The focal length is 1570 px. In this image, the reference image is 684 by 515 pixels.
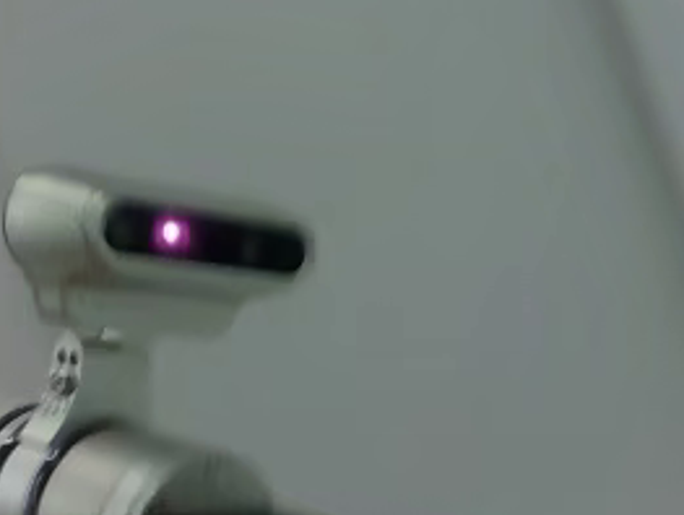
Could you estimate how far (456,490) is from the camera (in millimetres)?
815

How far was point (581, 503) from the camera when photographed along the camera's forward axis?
2.690 feet

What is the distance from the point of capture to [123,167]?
2.687ft

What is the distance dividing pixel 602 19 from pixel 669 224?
4.63 inches

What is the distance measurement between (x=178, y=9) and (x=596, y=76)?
226 mm

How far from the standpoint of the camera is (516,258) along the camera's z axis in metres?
0.83

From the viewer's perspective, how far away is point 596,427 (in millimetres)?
826

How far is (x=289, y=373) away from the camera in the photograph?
32.07 inches

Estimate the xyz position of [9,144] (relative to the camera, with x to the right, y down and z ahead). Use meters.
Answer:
(-0.171, -0.058, 0.815)

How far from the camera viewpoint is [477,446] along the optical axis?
81.9 cm

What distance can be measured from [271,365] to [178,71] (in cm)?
16.2

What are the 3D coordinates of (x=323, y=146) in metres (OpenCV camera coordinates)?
(-0.010, -0.059, 0.833)

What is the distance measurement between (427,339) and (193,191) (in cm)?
14.5

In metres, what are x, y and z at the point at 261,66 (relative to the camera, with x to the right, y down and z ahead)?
(-0.043, -0.101, 0.835)

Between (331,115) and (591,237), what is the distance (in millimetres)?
153

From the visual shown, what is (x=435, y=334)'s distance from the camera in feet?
2.71

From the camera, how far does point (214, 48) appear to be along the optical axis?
0.83 metres
